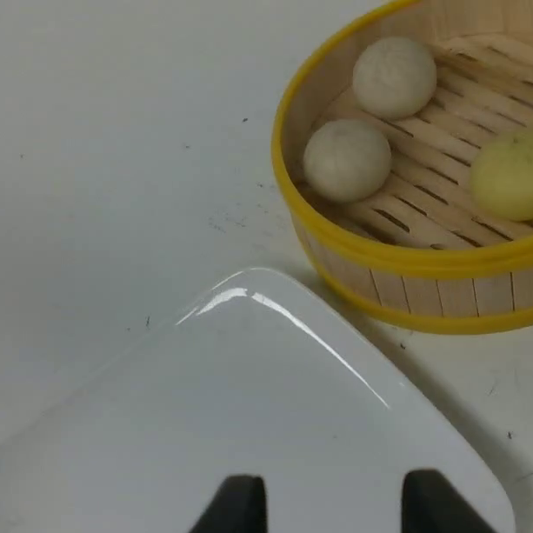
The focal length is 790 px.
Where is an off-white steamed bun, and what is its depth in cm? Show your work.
Pixel: (347, 155)
Endpoints: (303, 161), (390, 161)
Apparent size = 390 - 303 = 87 px
Physical size: about 5.0 cm
Distance = focal length * physical size / apparent size = 790 * 5.0 / 87 = 45.4 cm
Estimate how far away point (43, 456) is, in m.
0.450
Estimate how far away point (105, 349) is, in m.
0.491
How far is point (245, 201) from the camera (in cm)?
53.2
